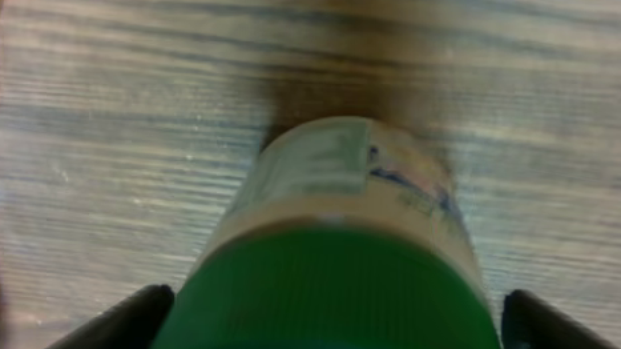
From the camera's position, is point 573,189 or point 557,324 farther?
point 573,189

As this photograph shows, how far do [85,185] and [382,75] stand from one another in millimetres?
110

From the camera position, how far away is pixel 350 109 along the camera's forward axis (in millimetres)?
130

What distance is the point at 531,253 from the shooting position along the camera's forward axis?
0.142 metres

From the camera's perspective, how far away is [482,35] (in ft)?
0.374

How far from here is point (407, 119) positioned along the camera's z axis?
12.8 cm

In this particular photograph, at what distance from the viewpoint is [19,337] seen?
0.650 ft

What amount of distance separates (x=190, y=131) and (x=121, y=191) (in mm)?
37

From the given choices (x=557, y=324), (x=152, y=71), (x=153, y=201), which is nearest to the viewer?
(x=557, y=324)

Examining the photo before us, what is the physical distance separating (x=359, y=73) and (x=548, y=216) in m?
0.077

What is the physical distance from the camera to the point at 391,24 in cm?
11.7

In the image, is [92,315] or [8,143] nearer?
[8,143]

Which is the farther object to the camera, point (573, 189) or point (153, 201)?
point (153, 201)

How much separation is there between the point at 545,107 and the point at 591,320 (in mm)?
85

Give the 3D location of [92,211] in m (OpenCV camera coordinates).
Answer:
(-0.078, 0.013, 0.161)

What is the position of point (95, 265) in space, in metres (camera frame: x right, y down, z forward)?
(-0.082, 0.035, 0.173)

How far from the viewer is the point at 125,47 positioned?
132mm

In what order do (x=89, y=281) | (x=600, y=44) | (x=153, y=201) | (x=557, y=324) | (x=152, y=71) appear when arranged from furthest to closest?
1. (x=89, y=281)
2. (x=153, y=201)
3. (x=152, y=71)
4. (x=600, y=44)
5. (x=557, y=324)

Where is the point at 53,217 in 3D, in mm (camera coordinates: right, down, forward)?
(-94, 16, 166)

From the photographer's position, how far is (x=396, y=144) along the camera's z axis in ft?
0.387

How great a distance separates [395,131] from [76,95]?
0.102m

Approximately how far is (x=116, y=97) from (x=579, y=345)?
137mm

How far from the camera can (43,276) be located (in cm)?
18.0
